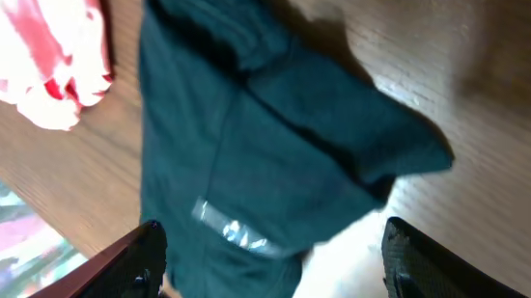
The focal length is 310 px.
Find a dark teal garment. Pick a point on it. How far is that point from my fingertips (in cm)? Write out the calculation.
Where the fingertips would meet: at (264, 236), depth ~ 9.5 cm
Dark teal garment: at (265, 134), depth ~ 13.9 cm
Ahead = object depth - fingertip depth = 13.9 - 9.5 = 4.4 cm
Right of the fingertips ~ 0.0 cm
Down from the fingertips ~ -3.0 cm
Total distance = sqrt(ahead**2 + right**2 + down**2) = sqrt(4.4**2 + 0.0**2 + (-3.0)**2) = 5.3 cm
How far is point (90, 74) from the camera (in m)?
0.21
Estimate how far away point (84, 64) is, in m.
0.20
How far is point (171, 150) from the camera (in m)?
0.17
